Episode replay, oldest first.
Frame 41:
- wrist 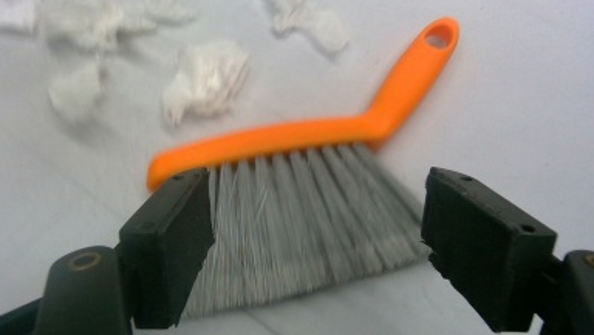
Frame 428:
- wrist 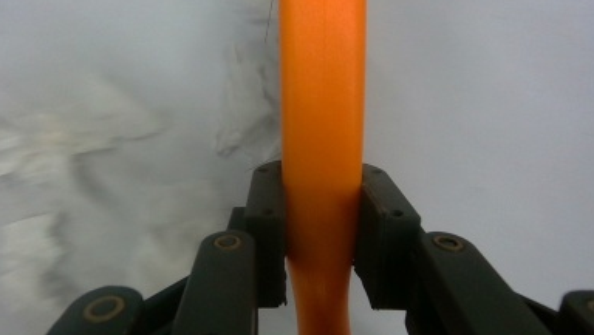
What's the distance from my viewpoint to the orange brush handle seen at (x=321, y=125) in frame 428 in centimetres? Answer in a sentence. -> The orange brush handle seen at (x=321, y=125) in frame 428 is at a depth of 8.4 centimetres.
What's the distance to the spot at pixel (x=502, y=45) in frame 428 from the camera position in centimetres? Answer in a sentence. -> Along the camera's viewing axis, the spot at pixel (x=502, y=45) in frame 428 is 15.4 centimetres out.
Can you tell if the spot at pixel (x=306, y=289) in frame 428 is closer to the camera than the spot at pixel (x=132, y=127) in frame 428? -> yes
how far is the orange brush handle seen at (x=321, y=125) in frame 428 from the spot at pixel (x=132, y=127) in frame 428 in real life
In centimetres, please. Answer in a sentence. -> The vector from the spot at pixel (x=132, y=127) in frame 428 to the orange brush handle seen at (x=321, y=125) in frame 428 has a length of 11.1 centimetres.
